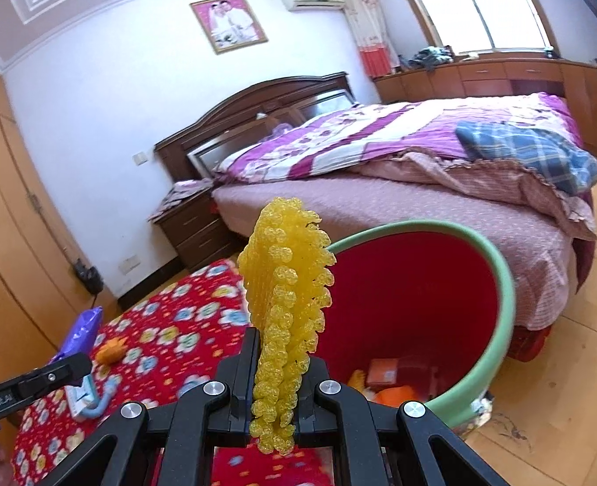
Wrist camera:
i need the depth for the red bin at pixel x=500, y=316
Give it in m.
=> Somewhere near 0.154 m.
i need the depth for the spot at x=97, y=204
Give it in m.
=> Somewhere near 1.597 m.
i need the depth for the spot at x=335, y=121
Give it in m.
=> Somewhere near 1.970 m.
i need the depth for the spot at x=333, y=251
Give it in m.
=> Somewhere near 0.337 m.
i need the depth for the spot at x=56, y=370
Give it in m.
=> Somewhere near 0.111 m.
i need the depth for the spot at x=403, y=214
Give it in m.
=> Somewhere near 0.607 m.
